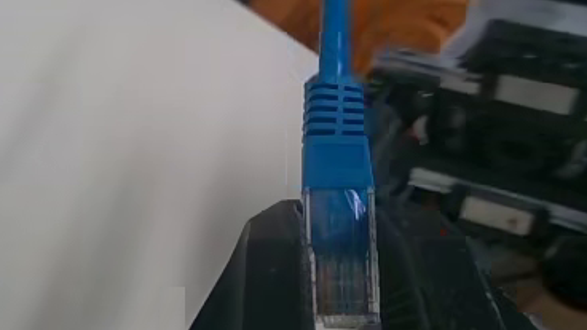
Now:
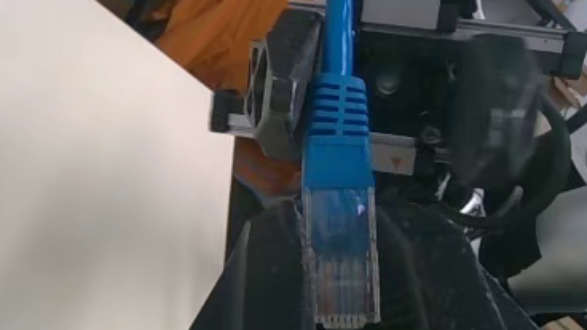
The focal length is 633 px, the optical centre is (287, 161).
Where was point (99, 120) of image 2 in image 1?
[202, 90]
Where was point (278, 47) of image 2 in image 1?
moved
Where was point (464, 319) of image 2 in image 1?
on the gripper
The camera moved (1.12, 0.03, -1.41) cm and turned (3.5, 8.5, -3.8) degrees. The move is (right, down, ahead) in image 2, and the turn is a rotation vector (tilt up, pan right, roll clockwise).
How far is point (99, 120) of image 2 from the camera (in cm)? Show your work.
In image 1: (202, 90)
Lens distortion: small
With the camera's turn undone = (202, 90) rotated by (-3.5, -8.5, 3.8) degrees = (108, 119)
Shift in x = 108 - 99 = 9 px, too small to triangulate
Depth ≈ 44.7 cm
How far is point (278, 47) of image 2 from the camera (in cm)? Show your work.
In image 1: it moved, so can't triangulate
Depth ≈ 11.7 cm
